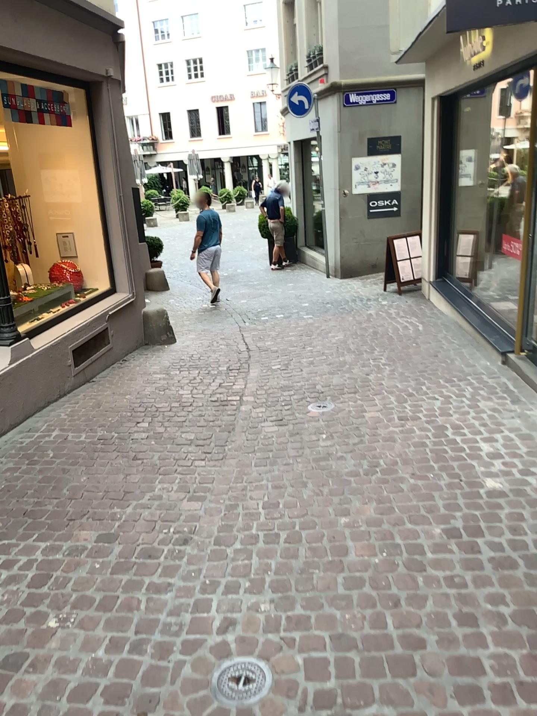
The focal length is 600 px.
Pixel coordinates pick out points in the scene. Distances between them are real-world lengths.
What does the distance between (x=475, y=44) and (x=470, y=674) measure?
2.92 meters

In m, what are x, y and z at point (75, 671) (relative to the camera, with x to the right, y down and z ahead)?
(-0.66, 1.11, 2.06)

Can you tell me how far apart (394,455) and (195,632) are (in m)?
1.76

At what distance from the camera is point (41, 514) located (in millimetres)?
3109

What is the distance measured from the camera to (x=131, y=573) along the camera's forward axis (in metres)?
2.59

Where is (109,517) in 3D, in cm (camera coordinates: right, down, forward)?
(-81, 86, 306)

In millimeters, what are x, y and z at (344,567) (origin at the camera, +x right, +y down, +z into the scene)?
(326, 925, 2527)

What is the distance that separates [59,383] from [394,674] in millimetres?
3673

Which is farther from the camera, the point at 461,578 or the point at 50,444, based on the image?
the point at 50,444

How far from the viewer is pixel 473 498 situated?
302 centimetres

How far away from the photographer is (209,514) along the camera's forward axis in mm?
3059

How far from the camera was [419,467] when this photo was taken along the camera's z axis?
134 inches

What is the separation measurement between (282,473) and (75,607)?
4.73ft

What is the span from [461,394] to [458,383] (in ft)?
0.81

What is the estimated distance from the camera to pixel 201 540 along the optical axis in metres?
2.83

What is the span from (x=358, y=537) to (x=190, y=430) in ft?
5.87

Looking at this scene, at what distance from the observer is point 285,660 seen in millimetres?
2049

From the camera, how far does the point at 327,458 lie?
3.64m

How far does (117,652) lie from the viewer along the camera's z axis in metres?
2.14
